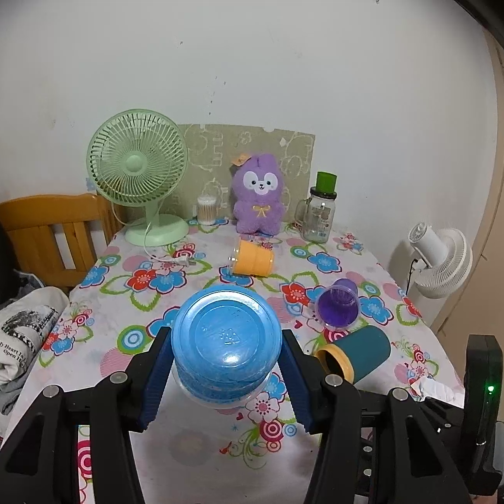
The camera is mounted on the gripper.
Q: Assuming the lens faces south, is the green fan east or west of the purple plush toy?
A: east
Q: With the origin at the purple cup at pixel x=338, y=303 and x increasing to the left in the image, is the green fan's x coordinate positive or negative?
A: positive
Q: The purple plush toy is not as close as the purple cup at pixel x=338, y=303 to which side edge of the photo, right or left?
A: right
